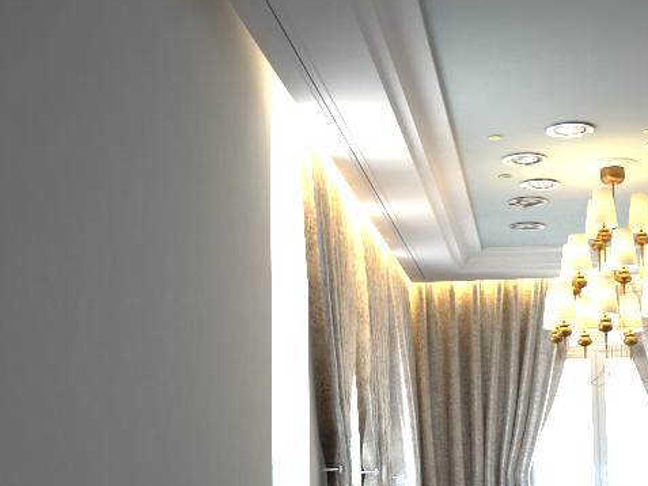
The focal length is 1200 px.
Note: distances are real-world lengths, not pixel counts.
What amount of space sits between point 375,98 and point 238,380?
237cm

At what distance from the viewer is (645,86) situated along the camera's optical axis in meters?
9.26

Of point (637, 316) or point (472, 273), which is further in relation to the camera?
point (472, 273)

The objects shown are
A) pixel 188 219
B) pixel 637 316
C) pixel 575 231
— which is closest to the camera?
pixel 188 219

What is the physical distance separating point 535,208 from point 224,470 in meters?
6.89

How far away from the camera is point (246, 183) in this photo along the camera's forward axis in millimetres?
8272

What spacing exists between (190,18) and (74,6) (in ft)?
5.98

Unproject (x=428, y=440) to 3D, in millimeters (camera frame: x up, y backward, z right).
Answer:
(-2652, -16019, 1395)

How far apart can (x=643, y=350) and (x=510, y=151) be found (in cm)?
602

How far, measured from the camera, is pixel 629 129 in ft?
34.0

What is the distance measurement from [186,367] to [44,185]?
199cm

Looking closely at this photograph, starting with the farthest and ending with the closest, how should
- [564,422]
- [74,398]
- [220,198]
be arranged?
[564,422] → [220,198] → [74,398]

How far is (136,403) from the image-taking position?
584 cm

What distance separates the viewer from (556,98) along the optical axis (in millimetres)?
9576

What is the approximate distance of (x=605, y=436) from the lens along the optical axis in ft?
52.8

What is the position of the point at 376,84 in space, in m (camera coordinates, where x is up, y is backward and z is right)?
(1.09, -8.52, 0.38)

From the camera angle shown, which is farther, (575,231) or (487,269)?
(487,269)

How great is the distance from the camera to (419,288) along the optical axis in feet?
54.3

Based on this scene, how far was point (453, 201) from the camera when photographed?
1273 cm

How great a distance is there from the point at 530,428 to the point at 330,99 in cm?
819

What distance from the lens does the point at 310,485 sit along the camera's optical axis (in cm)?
995

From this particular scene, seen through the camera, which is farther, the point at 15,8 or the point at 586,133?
the point at 586,133

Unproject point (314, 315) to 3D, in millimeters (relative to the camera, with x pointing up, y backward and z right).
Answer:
(-613, -10208, -78)
